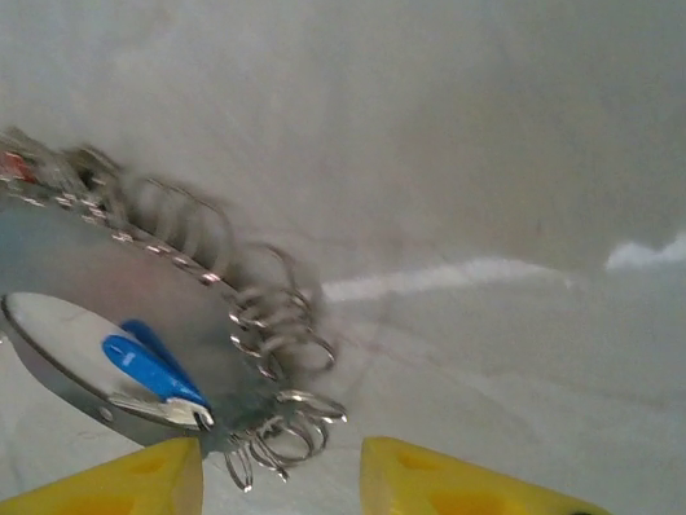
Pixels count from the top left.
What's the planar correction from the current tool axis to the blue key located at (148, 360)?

left: 4.9 centimeters and down: 4.3 centimeters

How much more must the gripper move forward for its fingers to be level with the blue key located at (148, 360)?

approximately 9.0 centimeters

